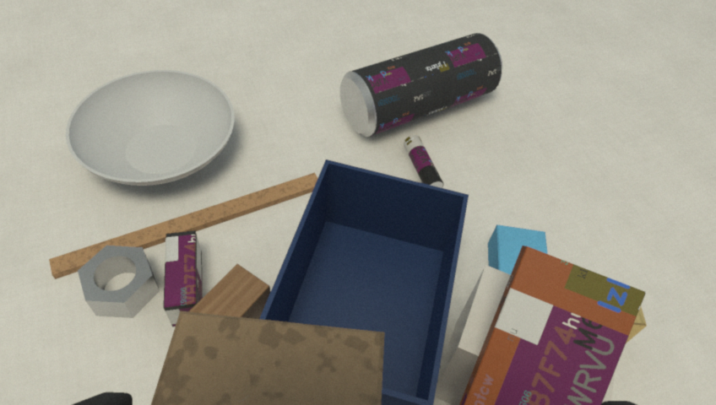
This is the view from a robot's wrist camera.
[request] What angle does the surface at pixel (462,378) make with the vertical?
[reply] 0 degrees.
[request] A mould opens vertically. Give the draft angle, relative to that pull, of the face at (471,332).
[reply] 90 degrees.
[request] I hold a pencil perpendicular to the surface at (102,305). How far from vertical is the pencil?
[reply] 89 degrees.
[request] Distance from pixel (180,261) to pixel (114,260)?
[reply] 45 mm.
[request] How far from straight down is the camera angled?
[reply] 38 degrees.
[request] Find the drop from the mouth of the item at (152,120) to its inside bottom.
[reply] 29 mm.
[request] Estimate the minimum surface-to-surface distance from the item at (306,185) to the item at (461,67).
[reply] 53 mm.
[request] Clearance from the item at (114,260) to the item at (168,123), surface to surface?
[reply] 45 mm.
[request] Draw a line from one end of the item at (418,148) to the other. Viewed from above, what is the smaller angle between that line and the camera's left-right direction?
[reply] 73 degrees.
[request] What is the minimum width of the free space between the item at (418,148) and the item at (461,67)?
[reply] 13 mm.
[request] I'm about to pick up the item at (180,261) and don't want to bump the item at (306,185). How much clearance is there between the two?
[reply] 13 mm.
